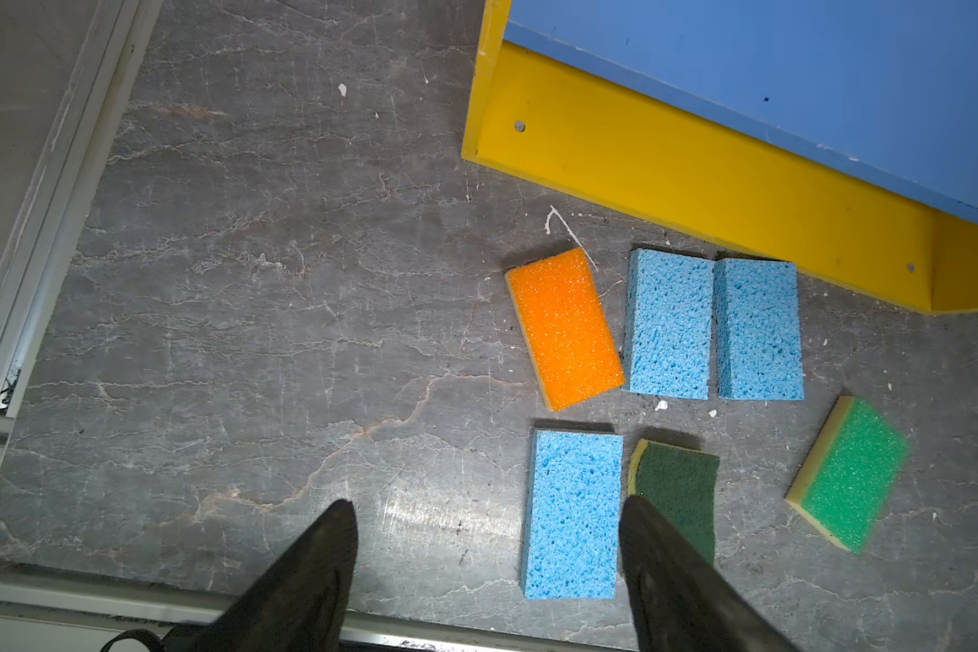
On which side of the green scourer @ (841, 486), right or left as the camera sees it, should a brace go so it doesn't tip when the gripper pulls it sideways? left
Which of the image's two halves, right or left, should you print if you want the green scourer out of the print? left
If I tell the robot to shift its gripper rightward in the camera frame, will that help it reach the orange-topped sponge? yes
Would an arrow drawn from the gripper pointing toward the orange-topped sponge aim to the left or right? right
